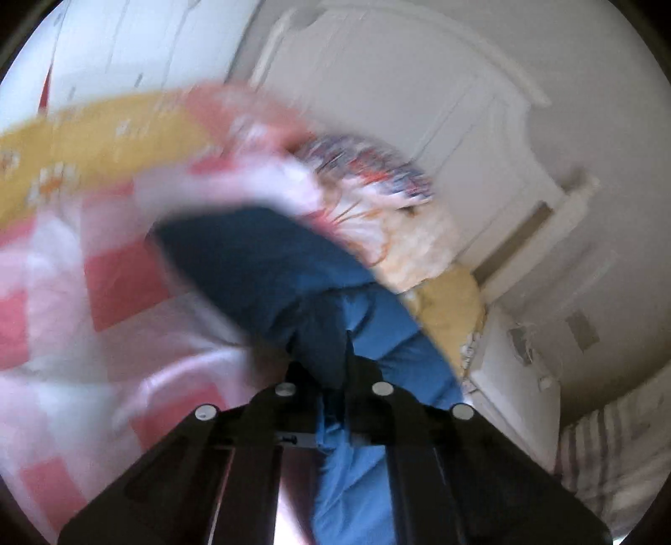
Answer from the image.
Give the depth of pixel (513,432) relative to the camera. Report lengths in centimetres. 43.6 cm
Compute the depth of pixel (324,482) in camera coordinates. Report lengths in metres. 0.079 m
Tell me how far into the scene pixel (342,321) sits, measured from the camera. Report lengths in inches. 4.7 in
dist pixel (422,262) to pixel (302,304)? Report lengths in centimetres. 47.1 cm
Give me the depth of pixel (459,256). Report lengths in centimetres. 77.3 cm
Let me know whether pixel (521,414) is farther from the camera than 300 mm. Yep
